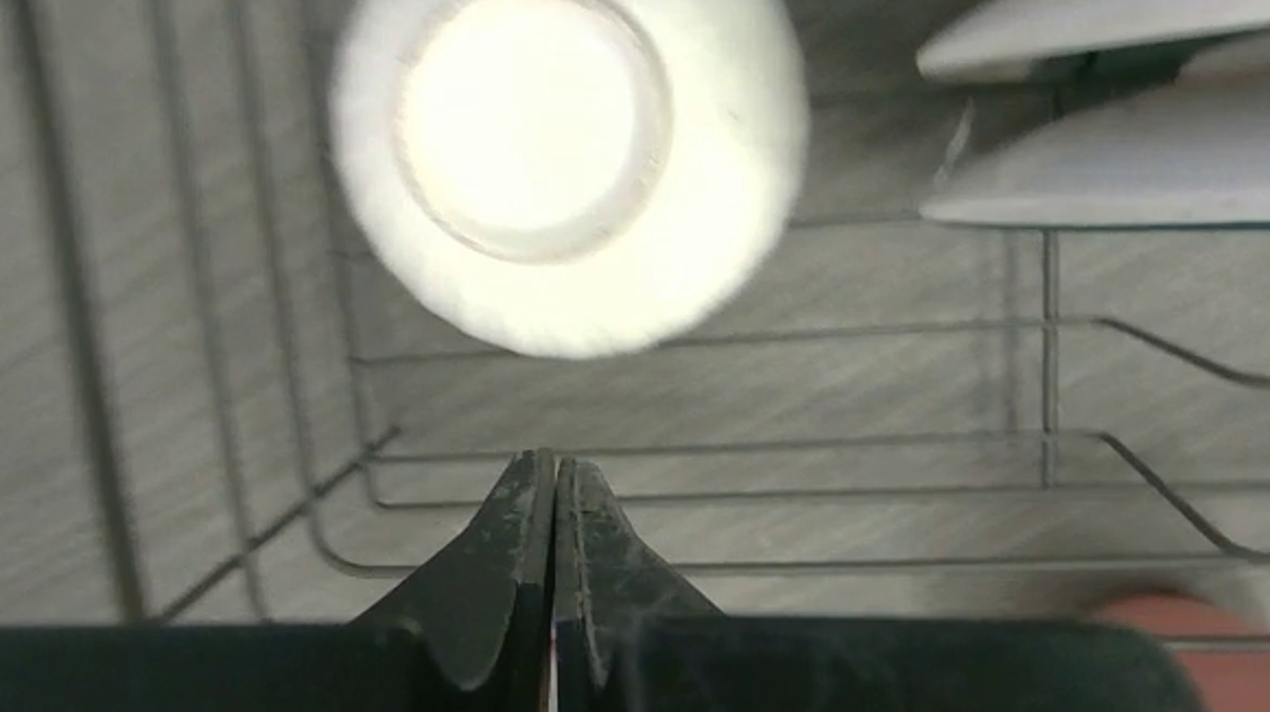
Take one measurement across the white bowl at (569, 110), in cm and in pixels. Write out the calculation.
Real size ≈ 10.3 cm
Edge pixels: (335, 146), (803, 82)
Apparent size = √((803 - 335)² + (146 - 82)²) = 472 px
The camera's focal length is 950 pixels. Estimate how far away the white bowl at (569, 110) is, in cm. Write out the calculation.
Depth = focal length · real size / apparent size = 950 · 10.3 / 472 = 20.7 cm
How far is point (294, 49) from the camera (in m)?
0.281
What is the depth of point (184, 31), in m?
0.286
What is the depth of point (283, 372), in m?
0.306
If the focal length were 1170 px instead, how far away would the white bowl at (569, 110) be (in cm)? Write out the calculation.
Depth = focal length · real size / apparent size = 1170 · 10.3 / 472 = 25.5 cm
